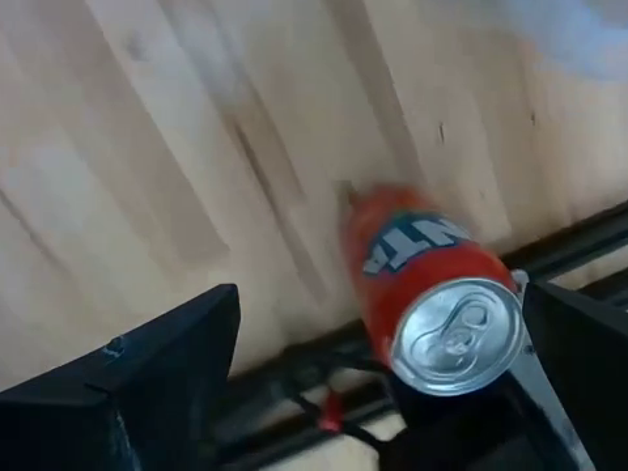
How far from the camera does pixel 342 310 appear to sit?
29.5 cm

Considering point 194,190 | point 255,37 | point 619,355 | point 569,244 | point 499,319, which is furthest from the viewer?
point 569,244

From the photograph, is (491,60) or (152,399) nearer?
(152,399)

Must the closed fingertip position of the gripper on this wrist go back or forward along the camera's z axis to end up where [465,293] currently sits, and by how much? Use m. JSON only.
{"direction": "forward", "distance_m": 0.049}

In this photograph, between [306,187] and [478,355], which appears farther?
[306,187]

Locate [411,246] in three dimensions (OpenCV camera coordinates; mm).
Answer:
(41, 5, 174)

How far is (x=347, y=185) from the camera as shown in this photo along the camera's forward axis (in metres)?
0.261

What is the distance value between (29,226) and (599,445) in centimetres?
28.5

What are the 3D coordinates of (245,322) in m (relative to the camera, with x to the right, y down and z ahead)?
(-0.045, 0.058, 0.291)

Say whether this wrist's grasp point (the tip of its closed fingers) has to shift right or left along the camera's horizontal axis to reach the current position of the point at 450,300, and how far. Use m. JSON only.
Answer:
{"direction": "right", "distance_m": 0.032}

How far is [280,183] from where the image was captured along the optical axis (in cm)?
25.8

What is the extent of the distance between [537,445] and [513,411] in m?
0.016

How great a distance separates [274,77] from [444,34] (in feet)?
0.324

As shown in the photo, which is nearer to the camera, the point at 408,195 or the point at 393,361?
the point at 393,361

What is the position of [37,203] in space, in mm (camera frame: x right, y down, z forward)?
(-155, -18, 252)

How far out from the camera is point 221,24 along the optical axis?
224 mm

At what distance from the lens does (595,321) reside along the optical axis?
7.7cm

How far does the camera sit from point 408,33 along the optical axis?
231 mm

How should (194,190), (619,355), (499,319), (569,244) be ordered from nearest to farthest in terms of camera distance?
(619,355) < (499,319) < (194,190) < (569,244)

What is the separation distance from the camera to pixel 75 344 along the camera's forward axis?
0.287 metres

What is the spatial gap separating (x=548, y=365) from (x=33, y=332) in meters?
0.299

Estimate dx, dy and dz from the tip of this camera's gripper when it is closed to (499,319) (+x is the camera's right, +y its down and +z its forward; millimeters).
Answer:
(53, 15, 54)

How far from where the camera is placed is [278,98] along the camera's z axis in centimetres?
24.0

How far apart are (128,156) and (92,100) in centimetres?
3.3

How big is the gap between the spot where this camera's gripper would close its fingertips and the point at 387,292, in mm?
60

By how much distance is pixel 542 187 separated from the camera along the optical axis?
10.71 inches
